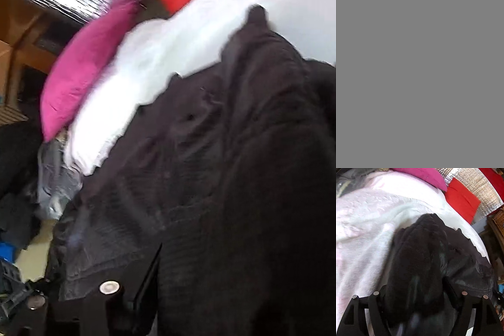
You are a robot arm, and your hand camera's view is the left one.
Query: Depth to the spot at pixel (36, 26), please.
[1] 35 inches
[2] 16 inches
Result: 1
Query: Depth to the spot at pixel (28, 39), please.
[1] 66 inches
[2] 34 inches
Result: 2
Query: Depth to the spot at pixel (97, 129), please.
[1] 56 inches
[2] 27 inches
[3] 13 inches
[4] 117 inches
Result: 2
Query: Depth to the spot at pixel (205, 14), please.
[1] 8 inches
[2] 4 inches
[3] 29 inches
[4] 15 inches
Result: 4
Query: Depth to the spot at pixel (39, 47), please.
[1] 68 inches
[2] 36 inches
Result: 2
